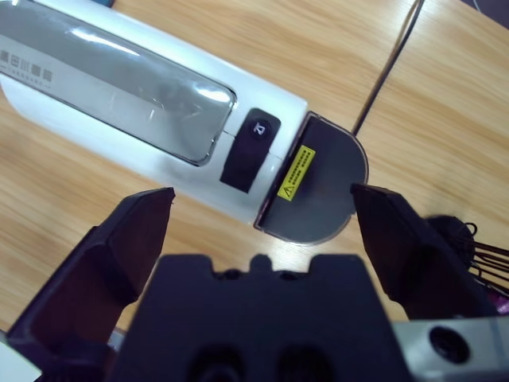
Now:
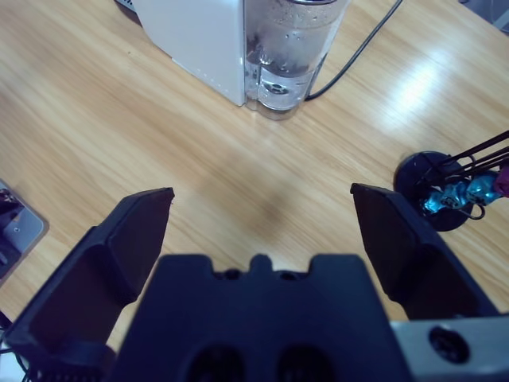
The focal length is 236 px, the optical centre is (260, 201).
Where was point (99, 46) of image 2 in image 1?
[109, 173]
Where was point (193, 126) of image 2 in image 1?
[218, 235]
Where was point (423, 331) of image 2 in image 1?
on the gripper
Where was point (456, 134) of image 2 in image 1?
[463, 188]
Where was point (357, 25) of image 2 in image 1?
[357, 83]
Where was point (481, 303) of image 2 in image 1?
on the gripper
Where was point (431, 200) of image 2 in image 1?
hidden
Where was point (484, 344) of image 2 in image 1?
on the gripper
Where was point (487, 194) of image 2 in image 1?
hidden
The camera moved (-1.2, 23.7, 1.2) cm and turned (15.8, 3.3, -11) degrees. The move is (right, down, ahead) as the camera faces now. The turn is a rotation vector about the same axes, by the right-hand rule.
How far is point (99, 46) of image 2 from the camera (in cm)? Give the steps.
Same point in image 1: (109, 173)
Lens distortion: small
With the camera's turn undone = (109, 173) rotated by (-15.8, -3.3, 11) degrees = (93, 208)
Disparity in y = 208 - 46 = 162 px
Pixels from centre = 208 - 201 = 7 px
Depth = (focal length * move down - pixels from centre * move ahead) / disparity = (236 * 23.7 - 7 * 1.2) / 162 = (5593.2 - 8.4) / 162 = 5584.8 / 162 = 34.5 cm
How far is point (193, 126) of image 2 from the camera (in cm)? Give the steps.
Same point in image 1: (218, 235)
Lens distortion: small
With the camera's turn undone = (218, 235) rotated by (-15.8, -3.3, 11) degrees = (187, 295)
Disparity in y = 295 - 126 = 169 px
Pixels from centre = 295 - 201 = 94 px
Depth = (focal length * move down - pixels from centre * move ahead) / disparity = (236 * 23.7 - 94 * 1.2) / 169 = (5593.2 - 112.8) / 169 = 5480.4 / 169 = 32.4 cm
